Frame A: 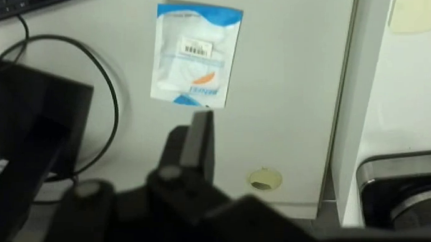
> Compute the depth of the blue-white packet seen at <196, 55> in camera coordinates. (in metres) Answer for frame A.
0.778
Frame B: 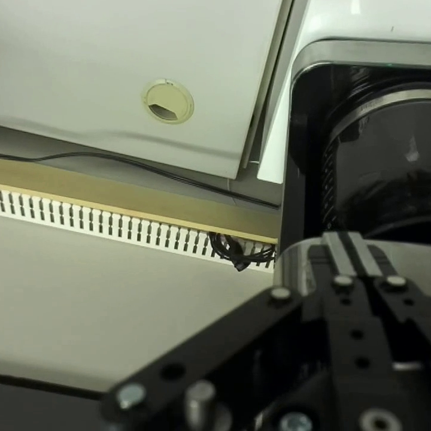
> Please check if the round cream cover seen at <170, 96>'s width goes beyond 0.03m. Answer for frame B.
Yes.
